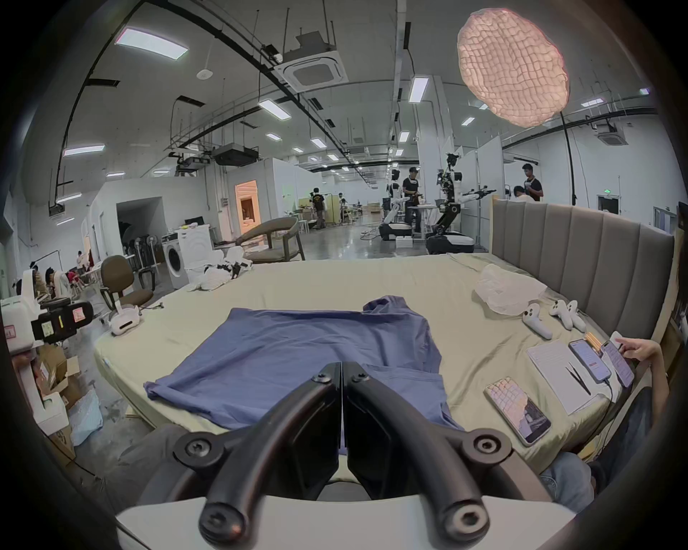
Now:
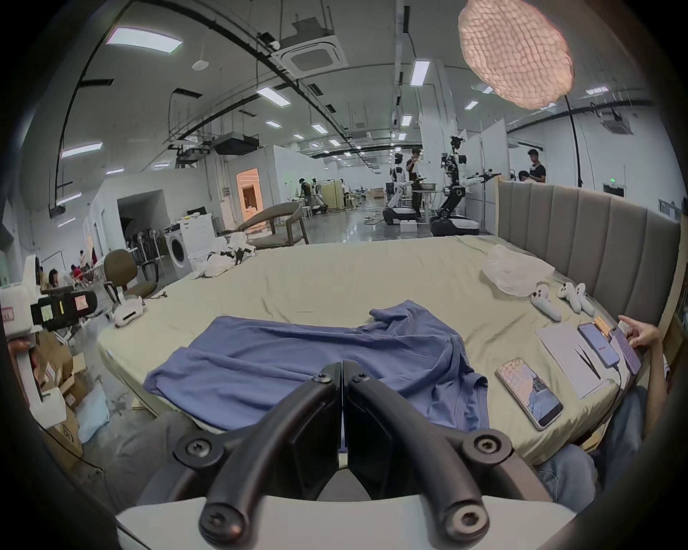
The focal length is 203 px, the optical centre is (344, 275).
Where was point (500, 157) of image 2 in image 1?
[495, 173]
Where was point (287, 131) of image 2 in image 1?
[287, 144]
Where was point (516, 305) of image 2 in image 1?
[507, 324]
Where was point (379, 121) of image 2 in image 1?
[377, 136]
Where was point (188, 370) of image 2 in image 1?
[187, 380]
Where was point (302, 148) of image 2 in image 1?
[300, 162]
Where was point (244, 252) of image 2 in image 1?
[241, 267]
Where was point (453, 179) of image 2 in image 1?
[448, 195]
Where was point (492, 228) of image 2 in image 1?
[487, 245]
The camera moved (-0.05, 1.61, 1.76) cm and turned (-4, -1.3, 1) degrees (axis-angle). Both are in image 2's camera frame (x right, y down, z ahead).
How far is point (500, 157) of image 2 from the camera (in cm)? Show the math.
Match in image 1: (495, 173)
Lens distortion: too large to triangulate
Depth ≈ 196.3 cm
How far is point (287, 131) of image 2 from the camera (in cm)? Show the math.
Match in image 1: (287, 144)
Lens distortion: too large to triangulate
Depth ≈ 651.3 cm
